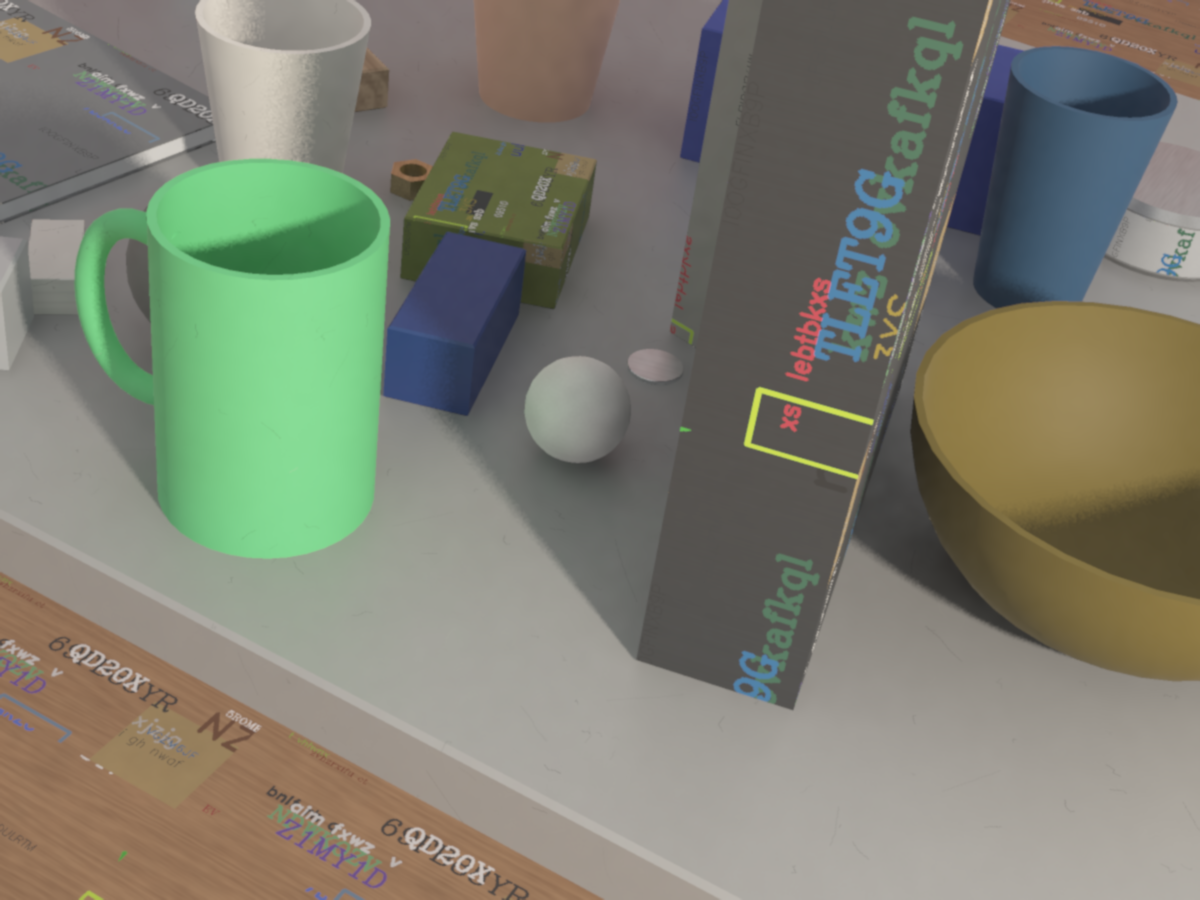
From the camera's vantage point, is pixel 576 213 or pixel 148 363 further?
pixel 576 213

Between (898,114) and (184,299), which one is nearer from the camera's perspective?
(898,114)

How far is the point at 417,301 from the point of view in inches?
25.95

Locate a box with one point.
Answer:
(504, 208)

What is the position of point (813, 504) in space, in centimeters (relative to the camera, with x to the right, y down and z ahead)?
(6.3, 1.6, 50.7)

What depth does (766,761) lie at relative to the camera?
1.760ft

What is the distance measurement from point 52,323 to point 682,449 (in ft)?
0.971

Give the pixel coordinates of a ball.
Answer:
(577, 409)

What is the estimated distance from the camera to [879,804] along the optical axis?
52.8 cm

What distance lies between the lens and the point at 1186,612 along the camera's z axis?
51.6 centimetres

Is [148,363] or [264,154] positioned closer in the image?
[148,363]

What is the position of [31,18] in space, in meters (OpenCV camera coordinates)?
(-0.288, -0.218, 0.865)

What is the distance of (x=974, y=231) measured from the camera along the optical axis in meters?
0.828

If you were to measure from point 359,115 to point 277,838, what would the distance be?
0.779 metres

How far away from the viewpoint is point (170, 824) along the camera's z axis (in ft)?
4.692

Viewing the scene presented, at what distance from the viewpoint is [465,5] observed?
3.183 ft

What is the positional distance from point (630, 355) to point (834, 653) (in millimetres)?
178

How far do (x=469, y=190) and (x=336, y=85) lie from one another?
0.071 m

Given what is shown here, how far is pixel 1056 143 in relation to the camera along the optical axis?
71.3 cm
